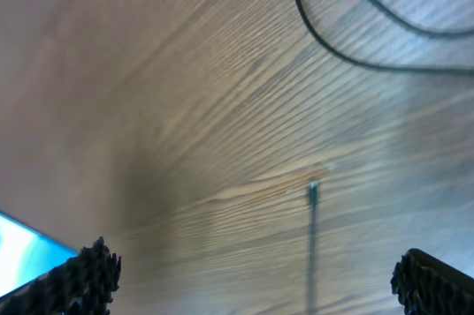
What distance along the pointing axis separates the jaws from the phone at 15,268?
3.5 inches
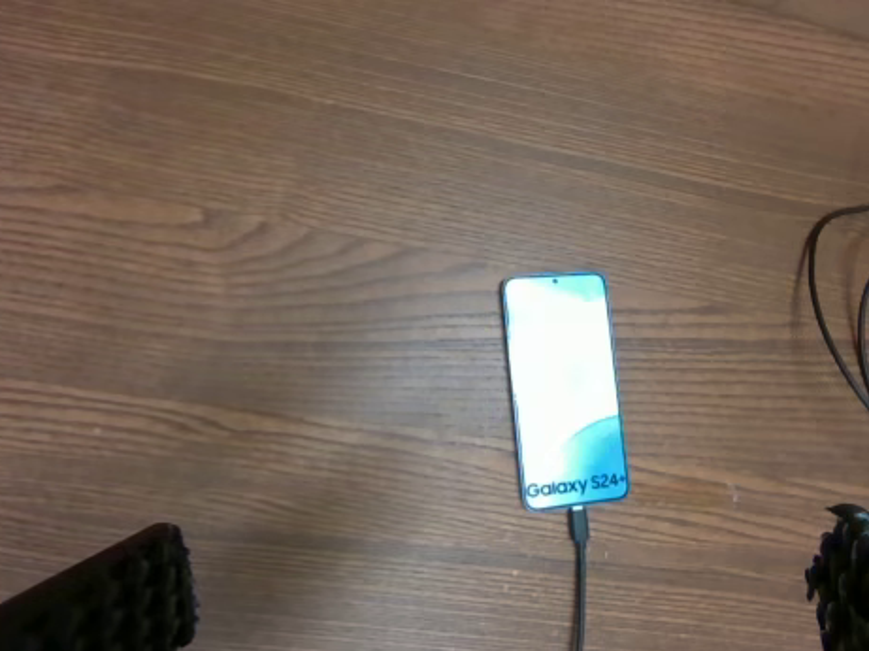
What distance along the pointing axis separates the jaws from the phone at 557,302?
12.6 inches
